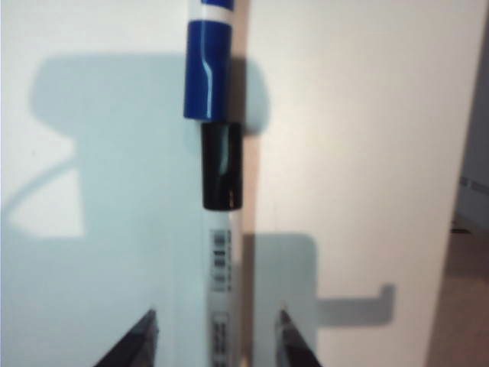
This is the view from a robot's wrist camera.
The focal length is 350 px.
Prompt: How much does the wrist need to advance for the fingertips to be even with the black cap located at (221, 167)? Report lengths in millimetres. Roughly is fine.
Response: 43

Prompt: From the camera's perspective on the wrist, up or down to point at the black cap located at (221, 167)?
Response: up

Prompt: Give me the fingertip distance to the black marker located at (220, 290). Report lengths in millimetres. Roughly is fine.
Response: 34

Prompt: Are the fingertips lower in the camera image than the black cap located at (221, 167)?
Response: yes

